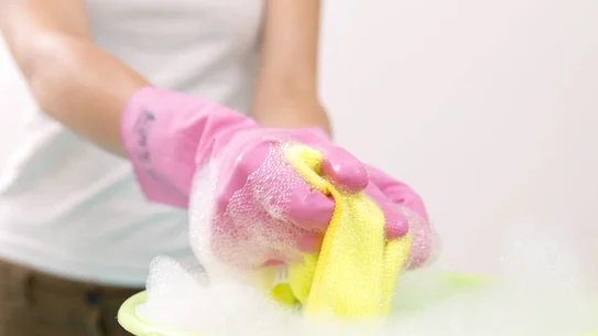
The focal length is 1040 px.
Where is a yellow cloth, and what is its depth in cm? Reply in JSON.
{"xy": [344, 253], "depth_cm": 64.8}
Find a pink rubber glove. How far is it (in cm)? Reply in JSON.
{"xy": [238, 161], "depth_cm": 66.1}
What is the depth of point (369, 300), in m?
0.65
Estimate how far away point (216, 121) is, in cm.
74.2
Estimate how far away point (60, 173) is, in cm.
97.5
